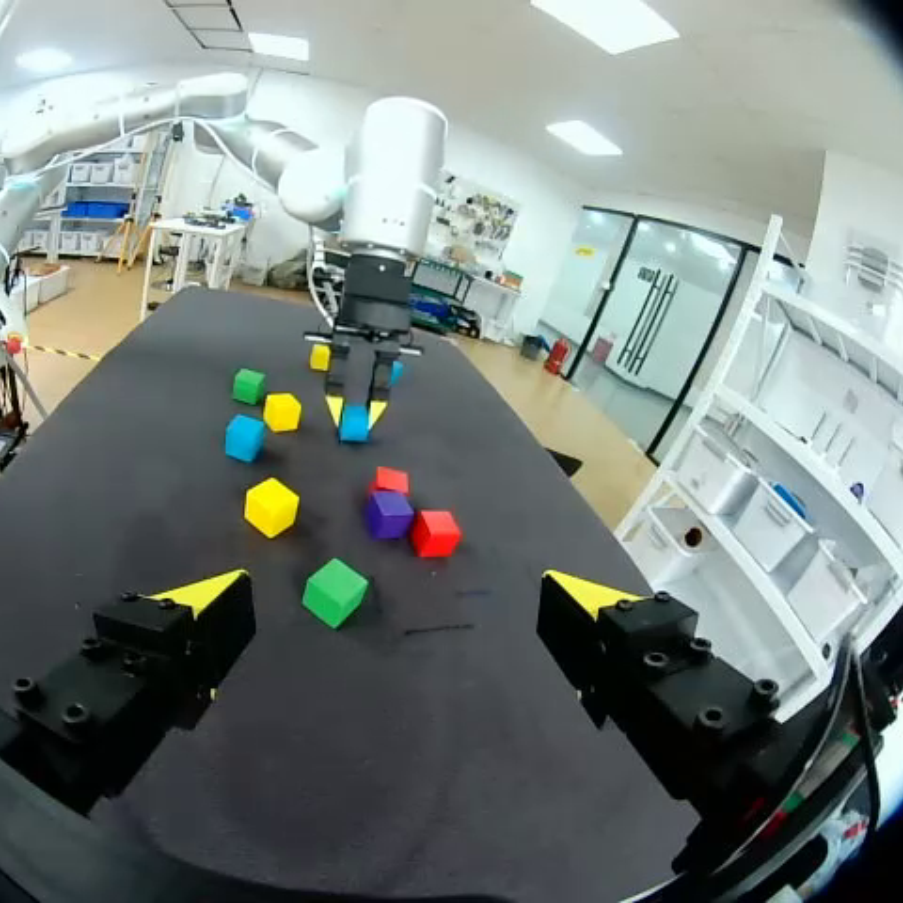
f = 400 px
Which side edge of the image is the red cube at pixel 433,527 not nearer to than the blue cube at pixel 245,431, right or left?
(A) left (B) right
(A)
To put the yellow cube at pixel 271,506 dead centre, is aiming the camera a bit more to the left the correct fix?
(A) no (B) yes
(B)
